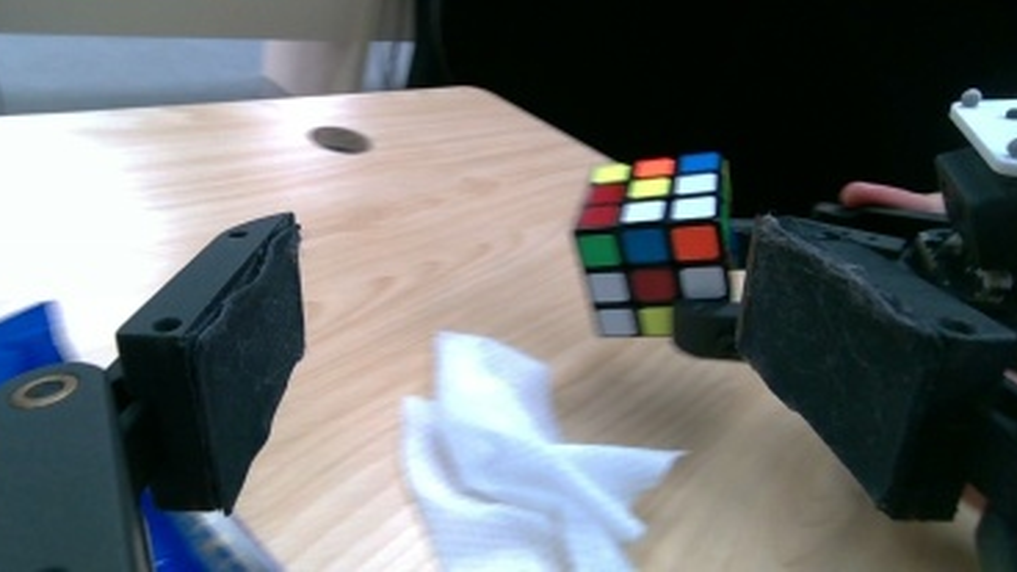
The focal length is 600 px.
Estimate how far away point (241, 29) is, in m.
1.653
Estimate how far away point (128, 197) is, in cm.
34.4
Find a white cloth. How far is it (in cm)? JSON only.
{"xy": [512, 460], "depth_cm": 25.3}
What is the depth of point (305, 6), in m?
1.754
